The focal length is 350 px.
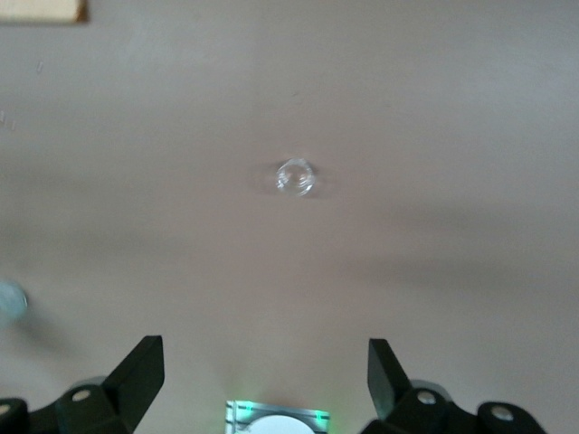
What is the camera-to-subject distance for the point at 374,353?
13.7 centimetres

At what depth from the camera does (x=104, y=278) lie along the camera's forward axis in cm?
60.1

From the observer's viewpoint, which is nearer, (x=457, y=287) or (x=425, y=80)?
(x=425, y=80)

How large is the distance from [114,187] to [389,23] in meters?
0.470

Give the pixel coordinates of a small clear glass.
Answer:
(295, 177)

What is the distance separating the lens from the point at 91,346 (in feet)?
2.118

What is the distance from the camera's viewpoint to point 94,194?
0.557 m

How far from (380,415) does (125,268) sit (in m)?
0.564

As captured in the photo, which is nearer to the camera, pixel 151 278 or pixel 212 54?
pixel 212 54

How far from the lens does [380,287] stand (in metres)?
0.575

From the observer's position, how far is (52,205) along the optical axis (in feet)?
1.860

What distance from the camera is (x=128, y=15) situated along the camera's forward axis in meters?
0.476

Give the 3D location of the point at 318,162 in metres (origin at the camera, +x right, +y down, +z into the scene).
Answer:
(0.040, -0.083, 0.520)

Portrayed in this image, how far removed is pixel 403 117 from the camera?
1.621 ft

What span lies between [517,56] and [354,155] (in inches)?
9.78

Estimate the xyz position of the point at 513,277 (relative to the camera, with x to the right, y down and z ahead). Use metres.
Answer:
(0.354, 0.094, 0.554)

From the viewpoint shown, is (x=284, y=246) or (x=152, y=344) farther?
(x=284, y=246)

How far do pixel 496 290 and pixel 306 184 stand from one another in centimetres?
35.4
